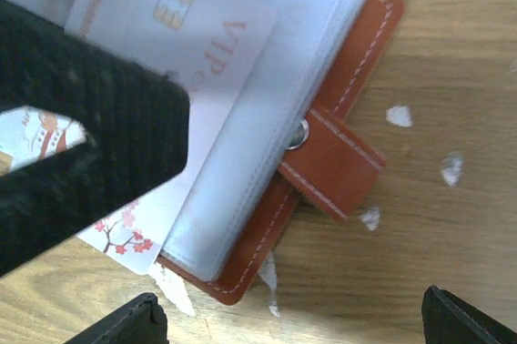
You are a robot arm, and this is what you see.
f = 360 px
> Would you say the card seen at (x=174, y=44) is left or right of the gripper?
left
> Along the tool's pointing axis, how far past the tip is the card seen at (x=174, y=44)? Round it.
approximately 4 cm
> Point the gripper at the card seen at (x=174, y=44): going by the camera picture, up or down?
up
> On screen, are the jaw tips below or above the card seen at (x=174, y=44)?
below
